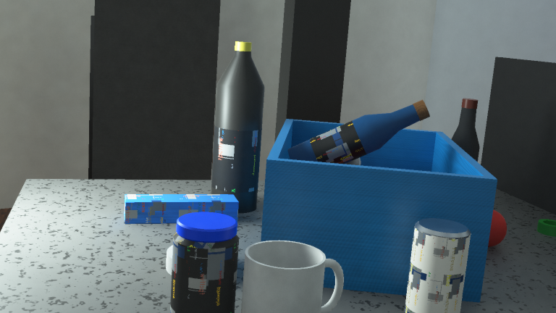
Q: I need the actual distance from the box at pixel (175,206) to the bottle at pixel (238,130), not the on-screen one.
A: ~17.8 centimetres
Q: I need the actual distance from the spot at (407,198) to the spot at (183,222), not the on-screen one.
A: ~30.5 centimetres
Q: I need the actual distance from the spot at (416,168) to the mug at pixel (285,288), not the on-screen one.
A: ~62.3 centimetres
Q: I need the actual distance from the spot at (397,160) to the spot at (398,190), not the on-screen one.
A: ~39.0 centimetres
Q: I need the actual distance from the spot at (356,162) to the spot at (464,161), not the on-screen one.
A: ~21.7 centimetres
